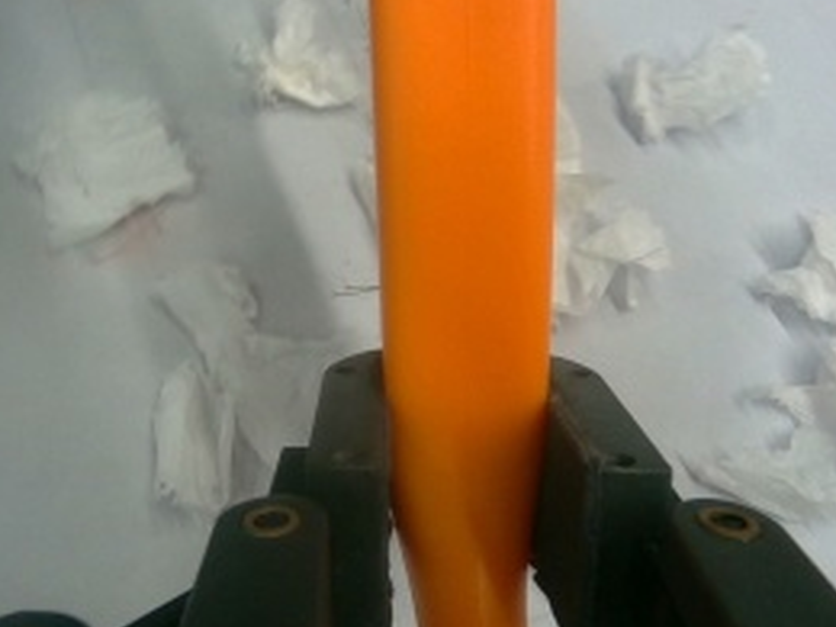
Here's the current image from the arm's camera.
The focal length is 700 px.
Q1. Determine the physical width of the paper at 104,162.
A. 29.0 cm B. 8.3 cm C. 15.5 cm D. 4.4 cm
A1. D. 4.4 cm

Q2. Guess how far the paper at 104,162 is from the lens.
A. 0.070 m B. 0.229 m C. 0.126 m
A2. B. 0.229 m

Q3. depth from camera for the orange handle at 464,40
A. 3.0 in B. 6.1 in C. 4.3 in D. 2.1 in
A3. A. 3.0 in

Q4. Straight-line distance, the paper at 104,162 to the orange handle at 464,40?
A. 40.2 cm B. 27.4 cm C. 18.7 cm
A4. C. 18.7 cm

